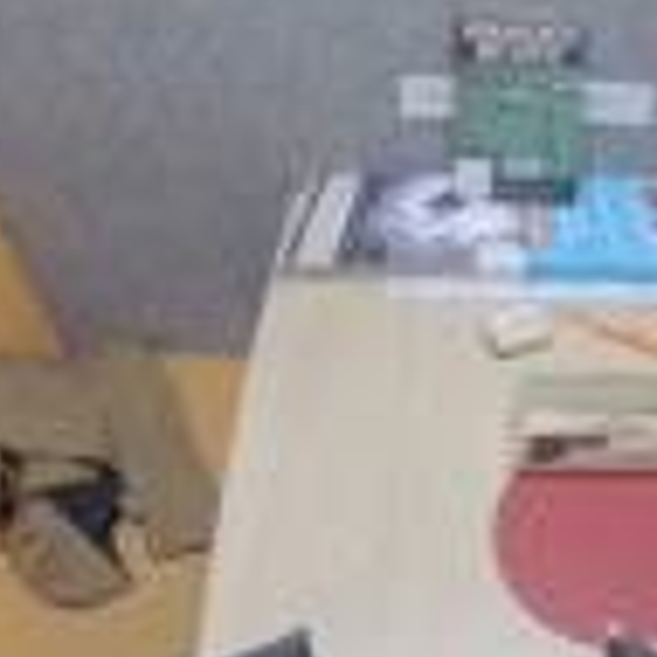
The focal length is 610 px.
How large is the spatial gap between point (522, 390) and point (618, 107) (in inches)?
15.83

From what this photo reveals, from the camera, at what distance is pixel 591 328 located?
0.509 meters

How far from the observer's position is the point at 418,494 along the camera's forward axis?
427 millimetres

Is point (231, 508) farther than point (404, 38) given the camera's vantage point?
No

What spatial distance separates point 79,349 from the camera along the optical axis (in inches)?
43.89

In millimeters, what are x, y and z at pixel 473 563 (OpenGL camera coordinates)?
(94, -159, -377)

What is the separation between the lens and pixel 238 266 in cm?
89.6

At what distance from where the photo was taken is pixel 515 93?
0.591m

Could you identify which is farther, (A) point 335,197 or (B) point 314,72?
(A) point 335,197

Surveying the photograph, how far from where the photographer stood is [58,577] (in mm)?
697

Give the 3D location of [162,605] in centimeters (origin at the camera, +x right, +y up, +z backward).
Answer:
(-22.3, -34.0, -68.7)

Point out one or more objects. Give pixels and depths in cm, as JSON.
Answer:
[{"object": "bottle", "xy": [625, 425], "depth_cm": 37.4}]

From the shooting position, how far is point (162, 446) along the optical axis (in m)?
0.844

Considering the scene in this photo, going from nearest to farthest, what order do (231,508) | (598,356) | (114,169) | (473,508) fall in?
(473,508), (231,508), (598,356), (114,169)

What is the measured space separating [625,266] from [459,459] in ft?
0.900

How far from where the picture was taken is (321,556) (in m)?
0.404

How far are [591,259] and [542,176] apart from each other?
0.408 feet

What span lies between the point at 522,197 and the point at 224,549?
1.584 ft
